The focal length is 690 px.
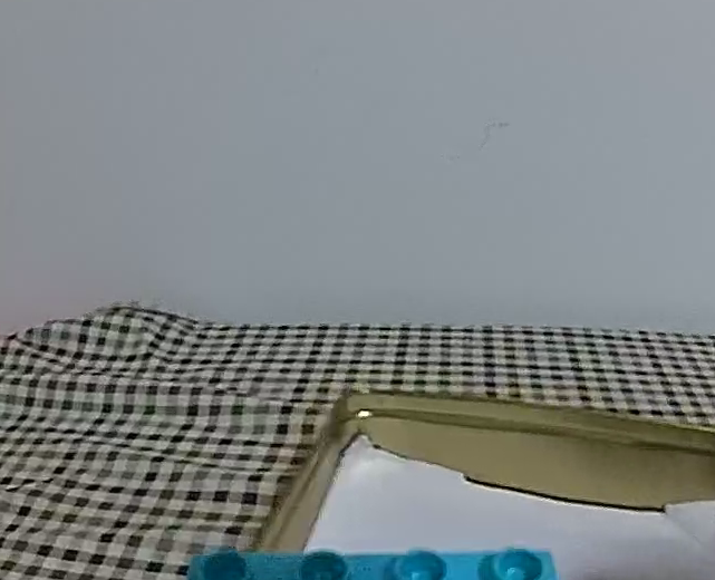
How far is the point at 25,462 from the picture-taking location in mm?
313

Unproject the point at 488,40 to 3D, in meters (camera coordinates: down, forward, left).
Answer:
(-0.152, 0.390, -0.076)

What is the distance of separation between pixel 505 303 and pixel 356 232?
11.0cm

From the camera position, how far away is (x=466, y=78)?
0.40 m

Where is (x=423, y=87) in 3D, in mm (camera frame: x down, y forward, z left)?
(-124, 405, -39)

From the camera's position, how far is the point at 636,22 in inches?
14.98

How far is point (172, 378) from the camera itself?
0.39 metres

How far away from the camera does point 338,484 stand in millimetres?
255

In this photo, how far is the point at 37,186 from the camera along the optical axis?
44.8 centimetres

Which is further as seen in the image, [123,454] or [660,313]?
[660,313]

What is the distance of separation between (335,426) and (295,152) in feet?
0.73

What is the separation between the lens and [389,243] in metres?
0.45

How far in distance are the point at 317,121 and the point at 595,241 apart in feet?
0.64

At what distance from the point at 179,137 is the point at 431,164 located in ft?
0.53

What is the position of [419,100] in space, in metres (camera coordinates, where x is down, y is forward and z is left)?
(-0.116, 0.408, -0.037)

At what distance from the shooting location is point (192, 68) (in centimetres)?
40.9

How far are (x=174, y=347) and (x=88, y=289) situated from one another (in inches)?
4.06

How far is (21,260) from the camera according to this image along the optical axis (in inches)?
18.61

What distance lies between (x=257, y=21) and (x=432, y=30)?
10.3 centimetres

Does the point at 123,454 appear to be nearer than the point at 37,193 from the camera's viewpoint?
Yes
